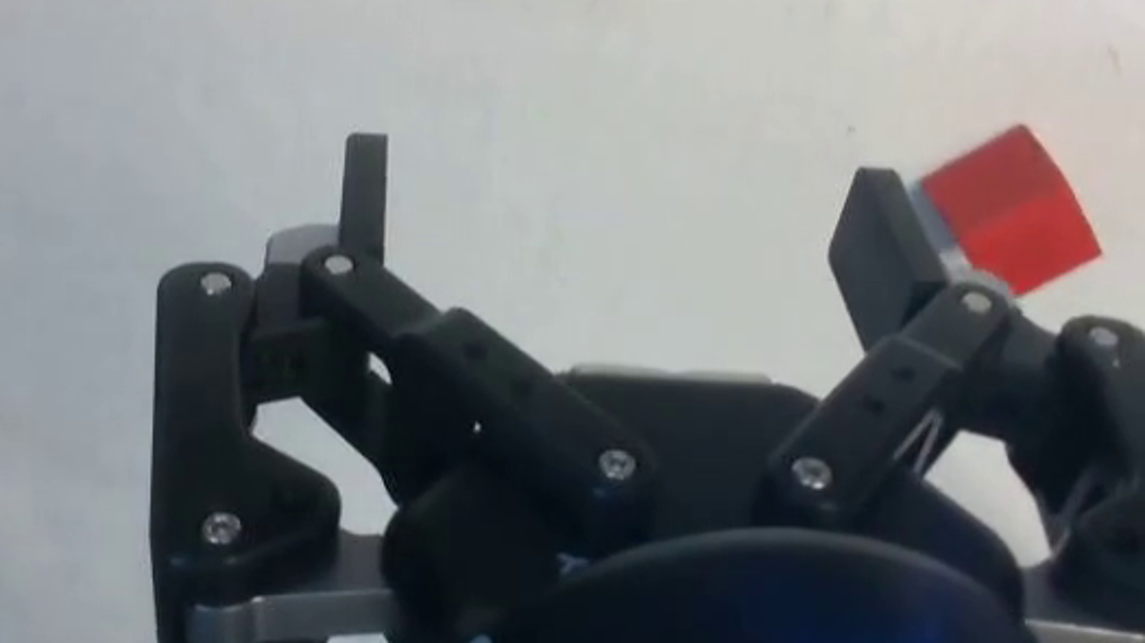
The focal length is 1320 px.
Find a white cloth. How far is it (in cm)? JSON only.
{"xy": [127, 33], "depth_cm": 55.6}
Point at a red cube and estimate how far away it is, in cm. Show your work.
Location: (1004, 197)
Endpoints: (974, 149), (1048, 280)
Apparent size = sqrt((1048 - 974)^2 + (280 - 149)^2) = 150 px
Physical size: about 6.8 cm
Distance from the camera = focal length * physical size / apparent size = 1320 * 6.8 / 150 = 59.8 cm
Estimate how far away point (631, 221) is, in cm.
62.4
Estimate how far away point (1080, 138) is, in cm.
60.4
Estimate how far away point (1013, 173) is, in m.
0.585
